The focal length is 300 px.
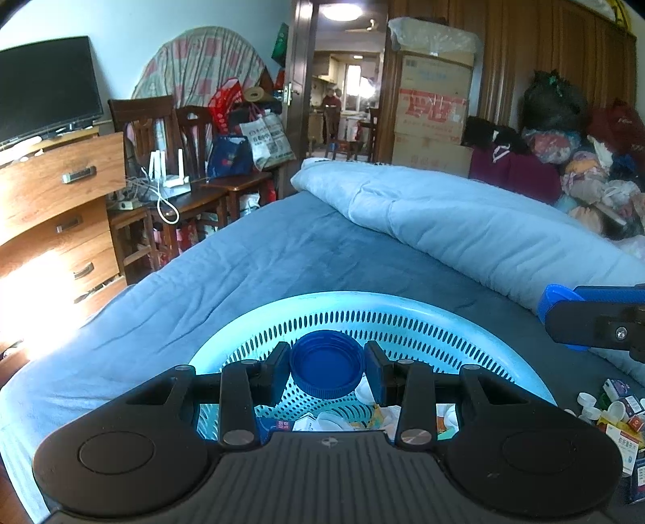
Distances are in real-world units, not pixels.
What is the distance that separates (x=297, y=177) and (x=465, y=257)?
0.77 metres

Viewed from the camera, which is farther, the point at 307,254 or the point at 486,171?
the point at 486,171

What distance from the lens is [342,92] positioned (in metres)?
4.55

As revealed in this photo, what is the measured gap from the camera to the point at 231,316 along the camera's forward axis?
483mm

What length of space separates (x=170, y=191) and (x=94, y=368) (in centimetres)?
112.1

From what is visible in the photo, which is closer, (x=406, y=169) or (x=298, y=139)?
(x=406, y=169)

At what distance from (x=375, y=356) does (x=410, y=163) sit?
63.81 inches

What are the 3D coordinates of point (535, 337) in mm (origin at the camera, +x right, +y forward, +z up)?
(421, 509, -129)

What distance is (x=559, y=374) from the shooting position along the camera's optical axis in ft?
1.37

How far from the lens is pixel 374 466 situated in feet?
0.17

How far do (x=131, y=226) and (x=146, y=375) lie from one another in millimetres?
1234

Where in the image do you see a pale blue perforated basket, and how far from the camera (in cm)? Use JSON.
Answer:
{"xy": [363, 310], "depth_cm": 38.0}

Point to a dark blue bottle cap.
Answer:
(327, 363)

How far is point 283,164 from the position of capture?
6.433 feet

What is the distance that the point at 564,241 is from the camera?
1.759ft

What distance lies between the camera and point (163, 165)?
1.22 m

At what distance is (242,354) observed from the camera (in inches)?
11.56

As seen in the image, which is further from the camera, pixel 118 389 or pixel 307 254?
pixel 307 254

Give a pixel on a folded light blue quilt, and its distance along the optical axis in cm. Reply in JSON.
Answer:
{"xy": [464, 226], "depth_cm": 64.2}

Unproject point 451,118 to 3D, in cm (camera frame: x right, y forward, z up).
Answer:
(66.3, 140.5, 86.3)
